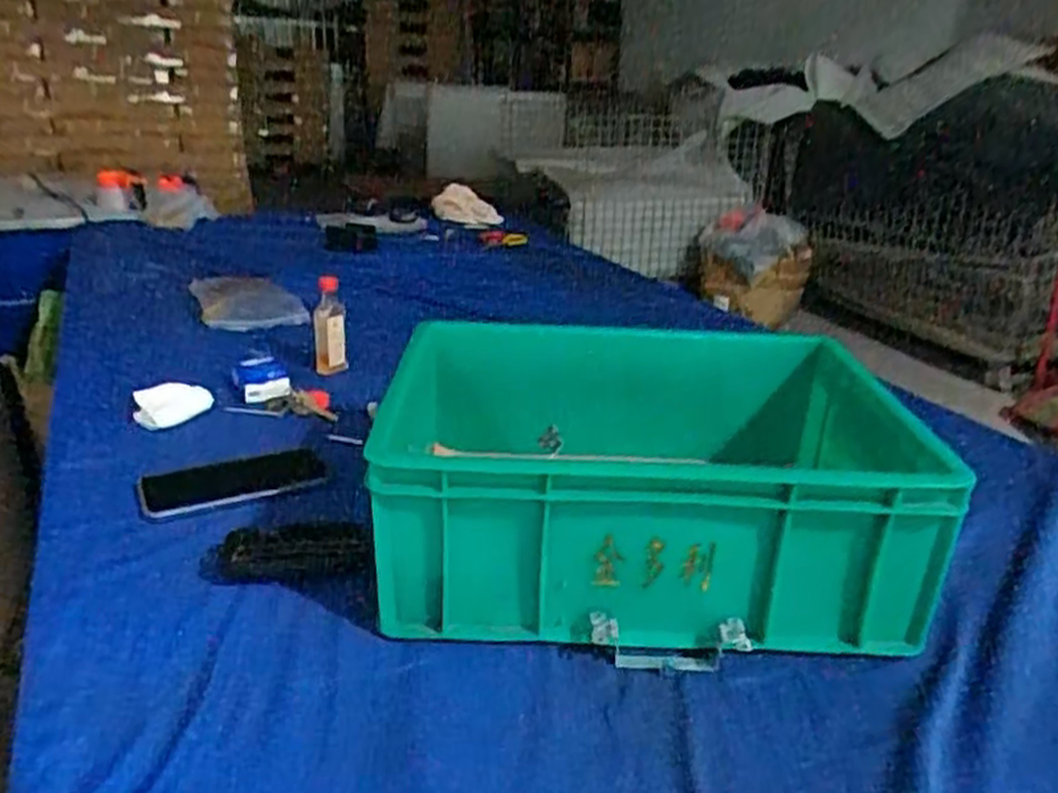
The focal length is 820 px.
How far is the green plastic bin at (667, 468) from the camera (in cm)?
70.5
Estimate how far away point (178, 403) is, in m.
0.849
